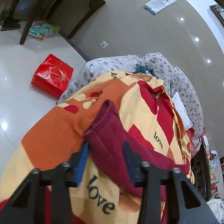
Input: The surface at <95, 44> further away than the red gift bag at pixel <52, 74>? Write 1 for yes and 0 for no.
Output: 1
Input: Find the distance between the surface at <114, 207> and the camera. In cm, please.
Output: Estimated at 9.4 cm.
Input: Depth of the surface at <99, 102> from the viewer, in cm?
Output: It's 20.2 cm away.
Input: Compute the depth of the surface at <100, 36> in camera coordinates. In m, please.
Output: Approximately 1.066 m.
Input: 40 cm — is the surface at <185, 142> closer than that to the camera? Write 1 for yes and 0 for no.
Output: 0
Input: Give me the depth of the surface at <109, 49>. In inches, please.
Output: The surface at <109, 49> sits about 44.0 in away.
